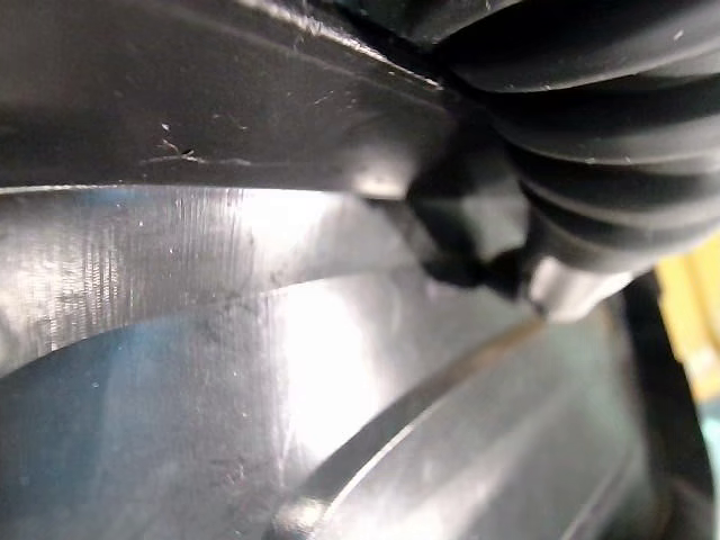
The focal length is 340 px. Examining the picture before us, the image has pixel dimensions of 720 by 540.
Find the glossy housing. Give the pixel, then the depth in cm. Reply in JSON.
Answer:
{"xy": [225, 336], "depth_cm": 7.6}

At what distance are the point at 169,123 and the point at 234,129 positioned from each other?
1.1cm

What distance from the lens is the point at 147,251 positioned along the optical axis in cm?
7.0

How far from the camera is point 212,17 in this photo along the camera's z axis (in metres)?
0.04

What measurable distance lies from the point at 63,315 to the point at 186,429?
3.1 cm

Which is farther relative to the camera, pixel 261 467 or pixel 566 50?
pixel 261 467

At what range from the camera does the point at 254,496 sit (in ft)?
0.24

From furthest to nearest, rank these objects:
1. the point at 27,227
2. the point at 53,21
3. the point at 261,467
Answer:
the point at 261,467, the point at 27,227, the point at 53,21

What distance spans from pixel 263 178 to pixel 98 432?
0.06m

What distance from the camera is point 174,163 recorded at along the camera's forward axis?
0.07 meters

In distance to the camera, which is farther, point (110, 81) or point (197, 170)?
point (197, 170)

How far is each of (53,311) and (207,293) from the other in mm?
25

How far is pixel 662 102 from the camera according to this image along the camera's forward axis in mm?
55

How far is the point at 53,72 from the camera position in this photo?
3.7 cm

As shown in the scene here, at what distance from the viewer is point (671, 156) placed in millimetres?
59

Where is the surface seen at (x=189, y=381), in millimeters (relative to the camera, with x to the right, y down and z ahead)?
(-39, 21, 72)

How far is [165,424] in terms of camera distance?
68 millimetres

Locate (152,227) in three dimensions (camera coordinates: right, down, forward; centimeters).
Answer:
(-4.5, -1.1, 7.0)
